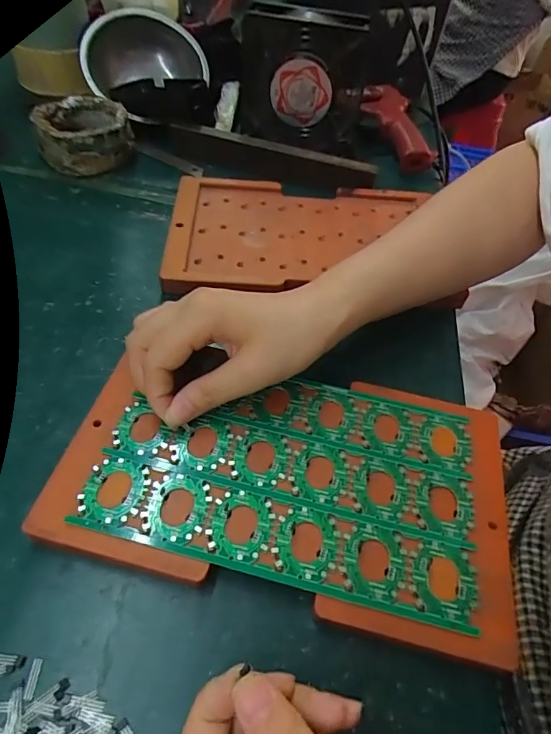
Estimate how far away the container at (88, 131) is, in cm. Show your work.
Edge pixels: (35, 136), (134, 136)
Real size: about 9.7 cm
Apparent size = 134 - 35 = 99 px
Focal length: about 450 px
Distance from the camera = focal length * real size / apparent size = 450 * 9.7 / 99 = 44.1 cm
